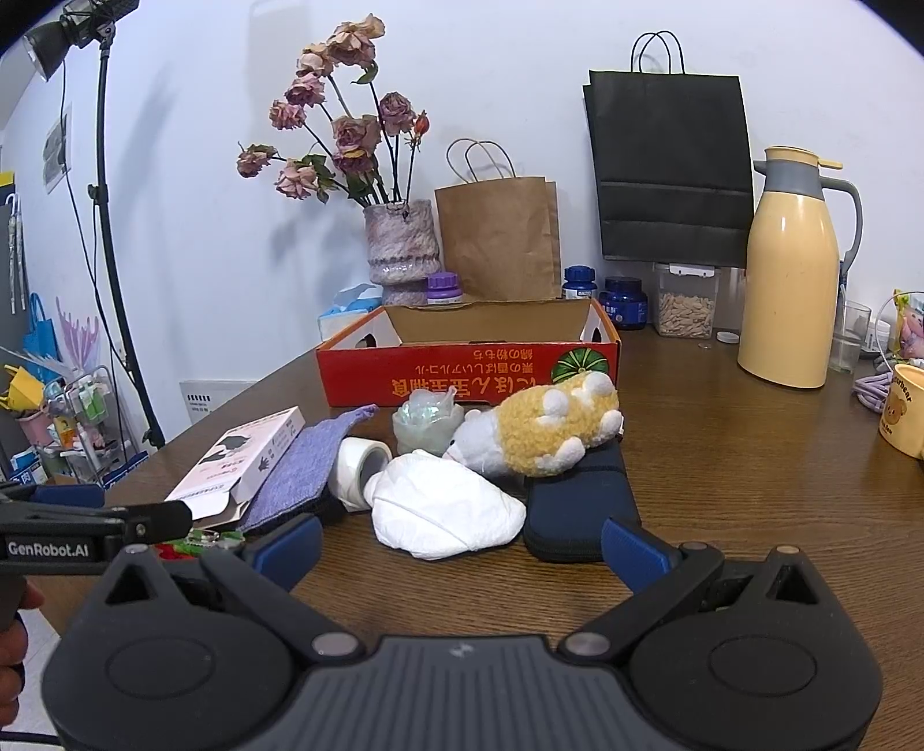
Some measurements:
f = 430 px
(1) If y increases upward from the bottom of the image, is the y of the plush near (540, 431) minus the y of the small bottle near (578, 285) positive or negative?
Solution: Negative
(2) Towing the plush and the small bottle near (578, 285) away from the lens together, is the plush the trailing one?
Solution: Yes
